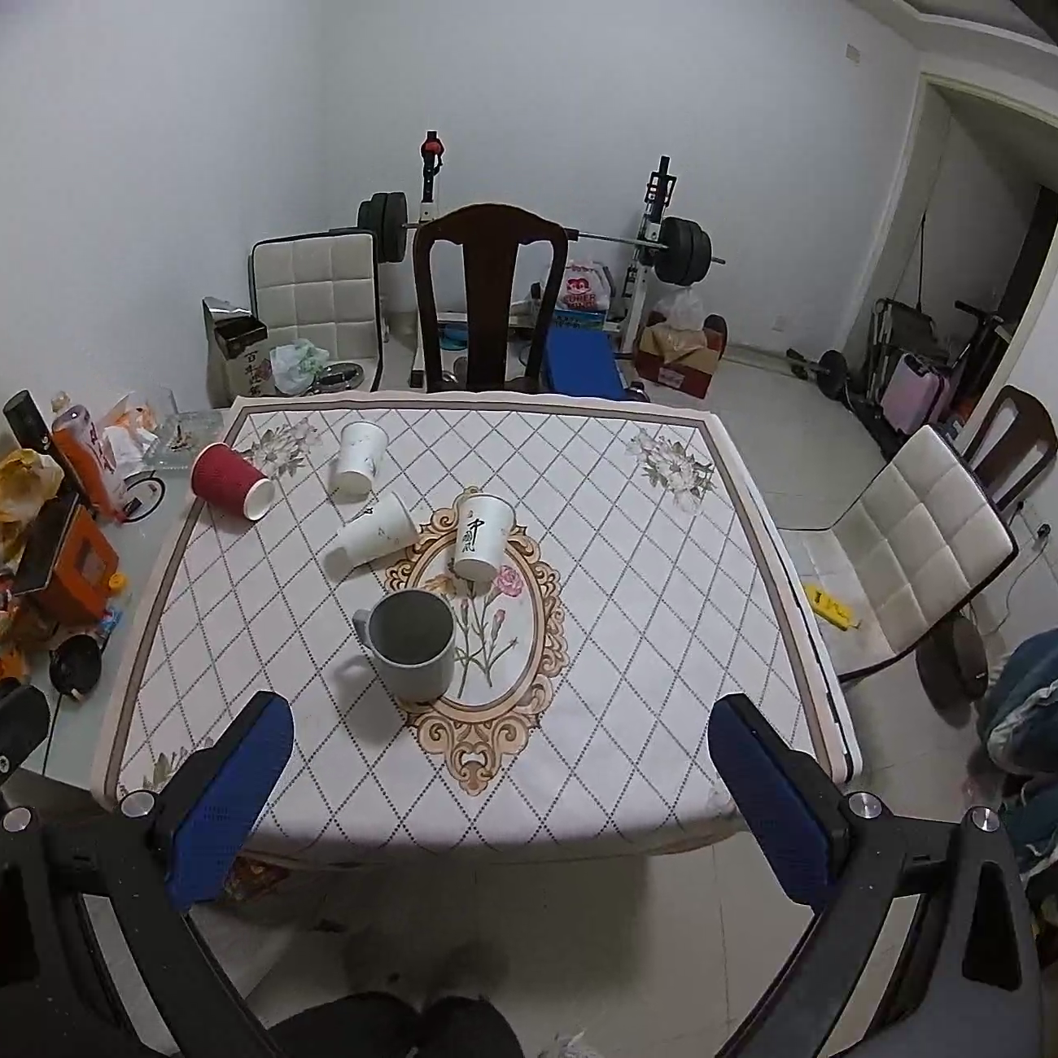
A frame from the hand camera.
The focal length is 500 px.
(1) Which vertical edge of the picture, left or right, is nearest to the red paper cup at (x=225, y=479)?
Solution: left
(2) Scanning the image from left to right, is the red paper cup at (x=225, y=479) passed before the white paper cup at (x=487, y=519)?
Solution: yes
